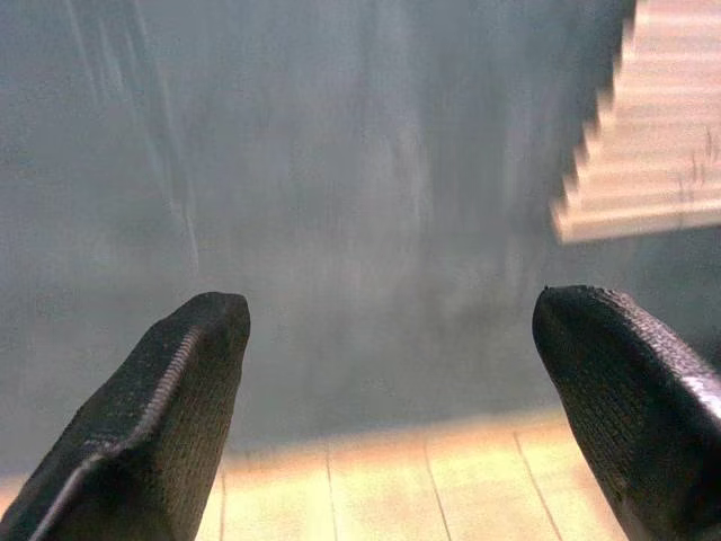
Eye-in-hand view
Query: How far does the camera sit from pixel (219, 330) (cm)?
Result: 8.2cm
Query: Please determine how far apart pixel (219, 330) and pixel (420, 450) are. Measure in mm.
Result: 860mm
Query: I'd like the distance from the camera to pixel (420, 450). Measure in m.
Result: 0.864m
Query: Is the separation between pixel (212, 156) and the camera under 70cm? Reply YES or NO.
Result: YES
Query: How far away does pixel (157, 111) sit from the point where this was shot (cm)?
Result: 38.6cm
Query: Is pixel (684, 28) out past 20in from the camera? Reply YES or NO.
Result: NO
